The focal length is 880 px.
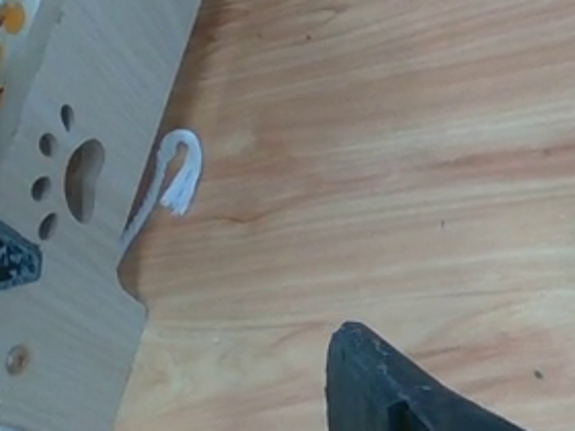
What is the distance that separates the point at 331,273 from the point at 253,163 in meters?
0.077

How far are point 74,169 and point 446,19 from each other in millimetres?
213

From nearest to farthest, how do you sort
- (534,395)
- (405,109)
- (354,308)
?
(534,395) < (354,308) < (405,109)

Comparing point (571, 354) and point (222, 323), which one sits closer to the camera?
point (571, 354)

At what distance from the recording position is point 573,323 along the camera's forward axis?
39.5cm

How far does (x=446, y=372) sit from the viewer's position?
0.400m

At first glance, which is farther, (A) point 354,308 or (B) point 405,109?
(B) point 405,109

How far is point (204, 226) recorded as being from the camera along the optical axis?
460 millimetres

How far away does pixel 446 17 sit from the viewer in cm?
47.0

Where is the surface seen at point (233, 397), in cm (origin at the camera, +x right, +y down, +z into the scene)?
(-2.7, 8.7, 42.0)

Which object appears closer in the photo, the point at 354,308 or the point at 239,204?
the point at 354,308

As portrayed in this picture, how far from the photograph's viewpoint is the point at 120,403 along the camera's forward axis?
433 mm

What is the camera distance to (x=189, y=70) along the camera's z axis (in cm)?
50.1

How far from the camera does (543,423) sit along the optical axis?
38.2 centimetres

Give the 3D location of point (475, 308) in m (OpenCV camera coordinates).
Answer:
(0.083, 0.042, 0.408)

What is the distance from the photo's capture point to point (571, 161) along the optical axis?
423mm

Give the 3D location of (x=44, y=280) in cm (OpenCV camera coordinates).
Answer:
(-10.2, 2.7, 35.8)

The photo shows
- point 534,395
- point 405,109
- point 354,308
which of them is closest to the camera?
point 534,395

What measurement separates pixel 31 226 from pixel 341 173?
0.169 metres

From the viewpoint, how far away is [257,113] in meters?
0.478

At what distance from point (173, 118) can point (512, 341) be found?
217 mm
